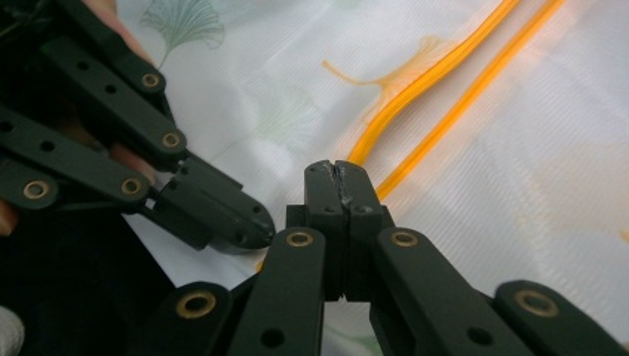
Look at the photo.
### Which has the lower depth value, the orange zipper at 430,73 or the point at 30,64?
It looks like the point at 30,64 is nearer.

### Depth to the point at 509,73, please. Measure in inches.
Roughly 5in.

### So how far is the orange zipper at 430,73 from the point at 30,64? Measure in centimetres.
Roughly 14cm.

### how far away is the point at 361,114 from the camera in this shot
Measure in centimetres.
The depth is 14cm.

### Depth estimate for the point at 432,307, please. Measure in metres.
The camera is 0.05m from the point at 432,307.

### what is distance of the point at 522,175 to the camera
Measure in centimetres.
It's about 11cm away.

